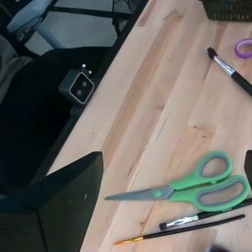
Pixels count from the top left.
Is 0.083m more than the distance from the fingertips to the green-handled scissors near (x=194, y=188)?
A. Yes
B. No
B
